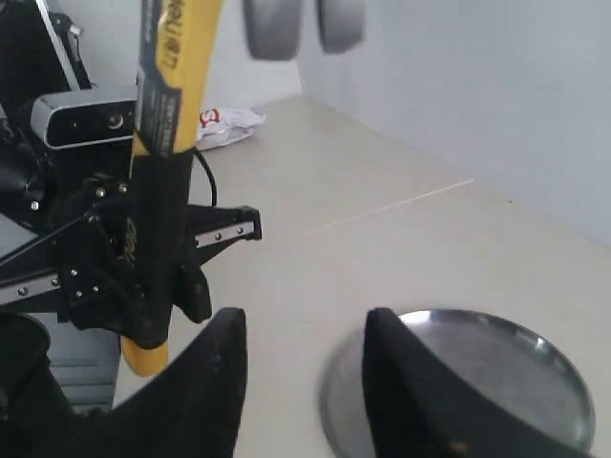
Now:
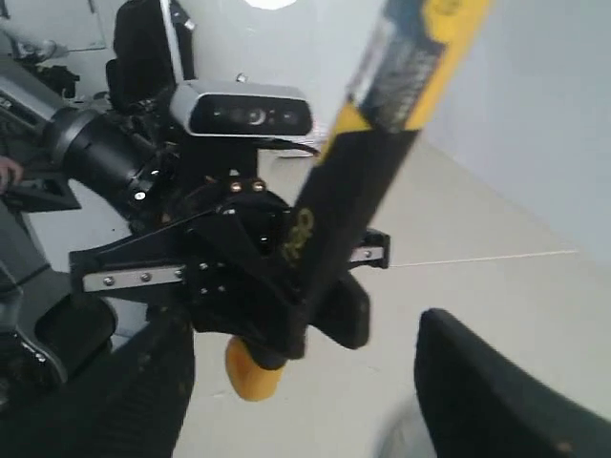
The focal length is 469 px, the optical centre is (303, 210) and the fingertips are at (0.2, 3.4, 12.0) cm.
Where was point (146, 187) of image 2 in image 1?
[38, 196]
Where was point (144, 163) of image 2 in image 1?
[32, 172]
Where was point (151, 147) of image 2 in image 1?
[34, 157]
